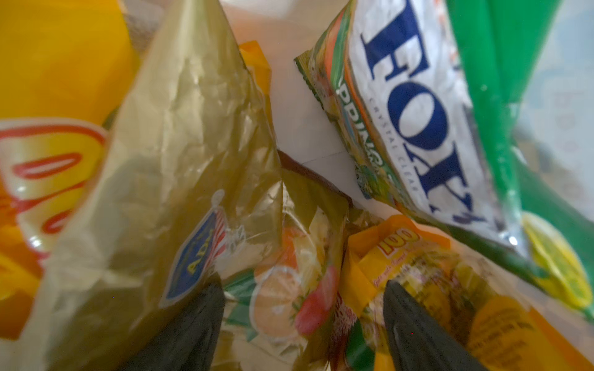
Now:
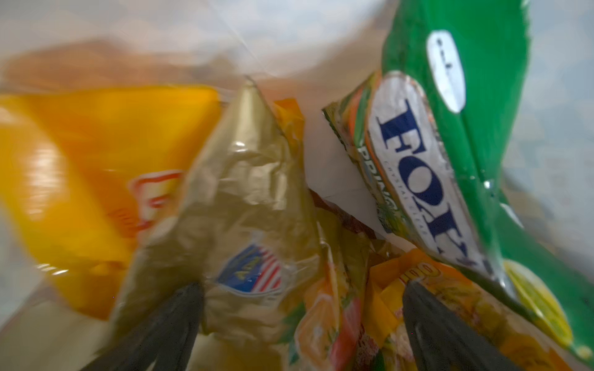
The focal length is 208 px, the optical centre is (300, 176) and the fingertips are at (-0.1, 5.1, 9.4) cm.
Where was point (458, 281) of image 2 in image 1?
[438, 245]
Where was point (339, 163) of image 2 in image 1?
[314, 124]
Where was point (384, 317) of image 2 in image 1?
[362, 287]
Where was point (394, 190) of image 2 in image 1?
[380, 139]
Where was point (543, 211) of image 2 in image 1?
[539, 162]
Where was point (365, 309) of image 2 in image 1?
[342, 281]
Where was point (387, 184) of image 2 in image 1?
[371, 132]
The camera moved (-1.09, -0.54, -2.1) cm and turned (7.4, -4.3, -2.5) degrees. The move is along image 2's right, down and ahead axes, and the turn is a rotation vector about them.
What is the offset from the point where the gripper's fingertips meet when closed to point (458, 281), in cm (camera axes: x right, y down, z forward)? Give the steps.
Match in image 1: (438, 245)
Lens distortion: small
Corrected for the turn = (438, 245) rotated by (-7.4, 4.3, 2.5) degrees = (467, 289)
Disparity in x = 467 - 458 = 9 px, too small to triangulate
Depth by eye: about 13.5 cm
Right of the camera: about 10.2 cm
Down from the camera: about 6.4 cm
From the fingertips = (right, down, depth) - fingertips = (10.2, 6.4, 13.5) - (-0.1, 5.1, 9.4) = (10.3, 1.3, 4.1) cm
If I closed now, would that point be between the fingertips? no
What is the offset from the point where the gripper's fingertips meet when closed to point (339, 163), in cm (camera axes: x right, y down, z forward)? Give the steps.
Match in image 1: (314, 124)
Lens distortion: small, but non-square pixels can throw off triangulation
Depth by eye: about 19.9 cm
Right of the camera = (x - centre x) * depth / focal length = (339 - 300) * 19.9 / 208 = 3.7 cm
Down from the camera = (y - centre y) * depth / focal length = (163 - 176) * 19.9 / 208 = -1.2 cm
From the fingertips = (right, down, depth) - fingertips = (3.7, -1.2, 19.9) - (-0.1, 5.1, 9.4) = (3.8, -6.3, 10.5) cm
If I closed now, would that point be between the fingertips? no
